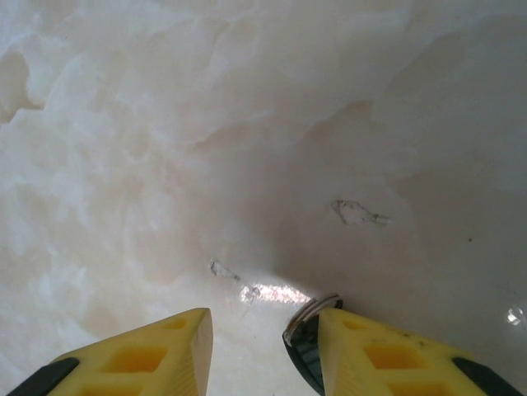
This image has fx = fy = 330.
Please state the horizontal and vertical adjustment that aligns the gripper's axis with the key at (304,351). I need it in centimetres.
right: 1.2 cm, then down: 1.5 cm
What is the depth value of the key at (304,351) (centimetres)?
10.3 cm
